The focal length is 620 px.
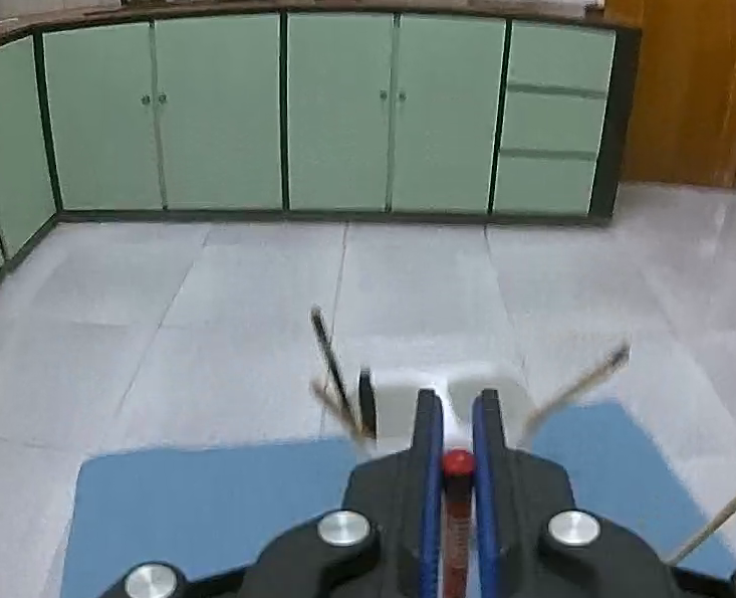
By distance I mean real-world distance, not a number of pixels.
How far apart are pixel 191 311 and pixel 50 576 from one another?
918 mm

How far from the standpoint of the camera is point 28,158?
197.1 centimetres

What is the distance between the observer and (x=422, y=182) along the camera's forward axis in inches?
84.89

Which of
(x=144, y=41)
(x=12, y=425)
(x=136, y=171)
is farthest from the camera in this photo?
(x=136, y=171)

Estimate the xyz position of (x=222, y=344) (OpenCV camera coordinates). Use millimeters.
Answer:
(-389, 121, 1614)

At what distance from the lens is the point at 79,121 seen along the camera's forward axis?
6.747ft

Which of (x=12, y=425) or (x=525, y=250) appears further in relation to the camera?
(x=525, y=250)

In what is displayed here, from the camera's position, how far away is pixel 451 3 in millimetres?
1936

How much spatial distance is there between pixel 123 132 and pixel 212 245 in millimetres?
550

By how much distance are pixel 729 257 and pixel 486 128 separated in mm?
1060

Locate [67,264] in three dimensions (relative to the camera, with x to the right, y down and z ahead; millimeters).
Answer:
(-1053, -103, 1974)

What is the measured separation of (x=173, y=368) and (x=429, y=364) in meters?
0.653

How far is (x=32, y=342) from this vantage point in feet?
5.208

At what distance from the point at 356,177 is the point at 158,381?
1.047 metres

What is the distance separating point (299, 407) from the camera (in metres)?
1.414

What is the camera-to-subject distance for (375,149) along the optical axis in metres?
2.096

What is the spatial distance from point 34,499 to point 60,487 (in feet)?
0.218

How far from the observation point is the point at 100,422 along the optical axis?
1338 millimetres

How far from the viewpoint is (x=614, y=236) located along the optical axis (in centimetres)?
218.7

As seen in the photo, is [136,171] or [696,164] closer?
[136,171]

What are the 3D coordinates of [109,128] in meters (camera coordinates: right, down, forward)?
(-0.963, -0.602, 2.069)

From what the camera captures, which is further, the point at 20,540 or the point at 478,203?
the point at 478,203

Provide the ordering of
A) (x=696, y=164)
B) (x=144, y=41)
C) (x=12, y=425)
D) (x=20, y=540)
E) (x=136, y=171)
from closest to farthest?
(x=20, y=540)
(x=12, y=425)
(x=144, y=41)
(x=136, y=171)
(x=696, y=164)
